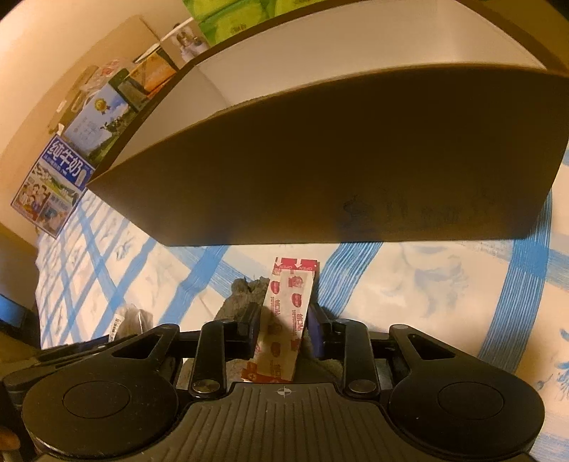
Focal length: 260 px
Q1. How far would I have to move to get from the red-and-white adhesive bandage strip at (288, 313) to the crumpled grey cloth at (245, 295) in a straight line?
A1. 3.7 centimetres

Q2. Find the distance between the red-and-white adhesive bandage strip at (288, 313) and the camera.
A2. 14.4 centimetres

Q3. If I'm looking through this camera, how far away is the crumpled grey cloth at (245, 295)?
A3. 16.9 centimetres

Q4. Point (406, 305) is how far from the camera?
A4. 14.7 centimetres

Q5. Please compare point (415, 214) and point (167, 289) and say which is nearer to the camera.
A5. point (415, 214)

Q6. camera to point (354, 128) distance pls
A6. 9.7 centimetres

